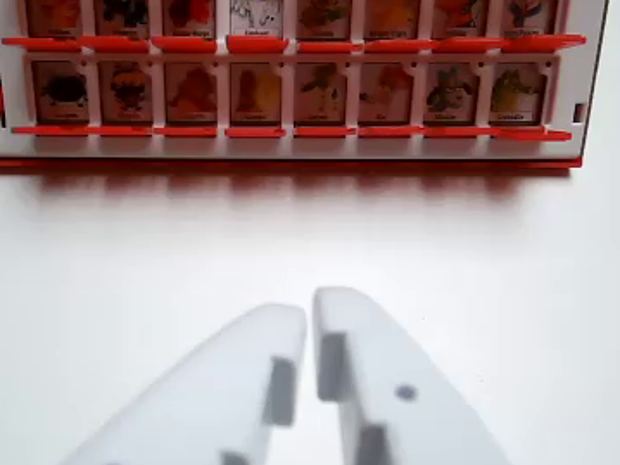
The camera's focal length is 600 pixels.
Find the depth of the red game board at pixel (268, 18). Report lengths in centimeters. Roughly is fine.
28 cm
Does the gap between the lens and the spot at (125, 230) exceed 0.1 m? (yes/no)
Yes
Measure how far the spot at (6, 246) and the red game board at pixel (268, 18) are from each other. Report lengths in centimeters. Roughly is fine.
16 cm
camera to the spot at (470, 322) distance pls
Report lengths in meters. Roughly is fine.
0.27 m
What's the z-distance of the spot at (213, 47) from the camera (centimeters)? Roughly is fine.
27 cm
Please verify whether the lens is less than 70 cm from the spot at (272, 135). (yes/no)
Yes
